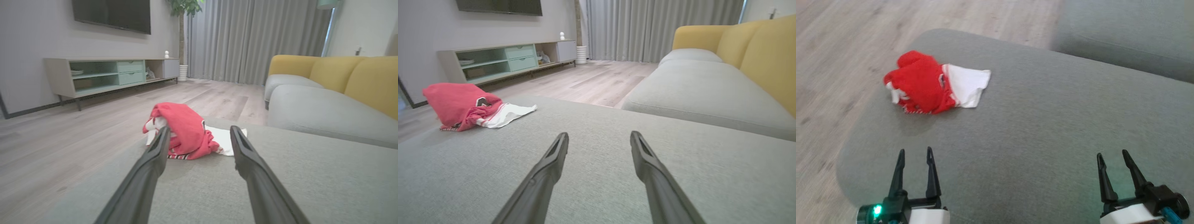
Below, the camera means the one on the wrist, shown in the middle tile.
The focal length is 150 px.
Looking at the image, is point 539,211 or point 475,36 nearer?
point 539,211

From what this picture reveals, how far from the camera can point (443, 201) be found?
0.21 m

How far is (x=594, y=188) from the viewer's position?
21.3 cm

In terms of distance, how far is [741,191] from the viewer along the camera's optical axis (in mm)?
191

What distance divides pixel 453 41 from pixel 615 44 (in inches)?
116.11

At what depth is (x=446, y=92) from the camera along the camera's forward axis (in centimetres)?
34.7

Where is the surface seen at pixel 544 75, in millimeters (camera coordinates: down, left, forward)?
(-824, 881, 2554)

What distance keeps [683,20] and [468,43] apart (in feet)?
11.39

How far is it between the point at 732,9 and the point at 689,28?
1037 millimetres

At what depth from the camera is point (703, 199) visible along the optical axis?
0.602 feet

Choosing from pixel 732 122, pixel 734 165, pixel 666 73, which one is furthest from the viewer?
pixel 666 73

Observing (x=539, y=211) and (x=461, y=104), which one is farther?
(x=461, y=104)

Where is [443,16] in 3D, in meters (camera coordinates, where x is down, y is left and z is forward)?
(-1.162, 1.640, 1.525)

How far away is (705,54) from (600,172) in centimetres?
198.6

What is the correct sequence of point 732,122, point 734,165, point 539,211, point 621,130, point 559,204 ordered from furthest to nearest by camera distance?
point 732,122, point 621,130, point 734,165, point 559,204, point 539,211

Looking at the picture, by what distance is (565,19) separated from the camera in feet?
9.87

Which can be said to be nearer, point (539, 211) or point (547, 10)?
point (539, 211)

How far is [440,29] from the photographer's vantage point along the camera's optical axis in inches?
60.44

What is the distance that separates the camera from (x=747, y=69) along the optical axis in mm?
1023

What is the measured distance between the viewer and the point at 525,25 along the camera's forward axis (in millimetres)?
2351

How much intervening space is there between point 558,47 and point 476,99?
2.52 meters

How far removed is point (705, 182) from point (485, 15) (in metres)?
2.71

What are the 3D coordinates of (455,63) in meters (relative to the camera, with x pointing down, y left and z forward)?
(-0.613, 1.419, 1.477)
